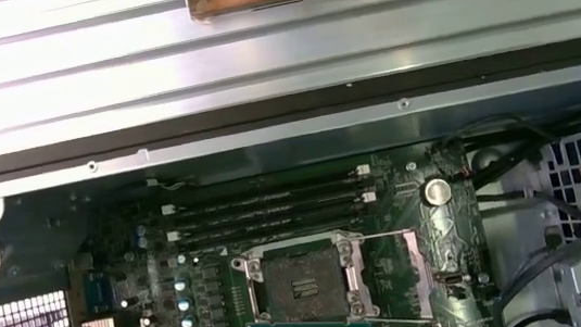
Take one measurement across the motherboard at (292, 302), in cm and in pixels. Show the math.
True size ~ 28.2 cm
Endpoints: (113, 325), (491, 277)
Apparent size = sqrt((491 - 113)**2 + (325 - 277)**2) = 381 px
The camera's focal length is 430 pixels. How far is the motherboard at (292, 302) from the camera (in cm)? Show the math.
Depth = focal length * true size / apparent size = 430 * 28.2 / 381 = 31.8 cm
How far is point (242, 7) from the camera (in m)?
0.359
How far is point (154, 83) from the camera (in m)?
0.362
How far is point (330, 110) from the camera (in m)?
0.185
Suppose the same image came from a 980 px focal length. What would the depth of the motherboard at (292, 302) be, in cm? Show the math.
Depth = focal length * true size / apparent size = 980 * 28.2 / 381 = 72.5 cm
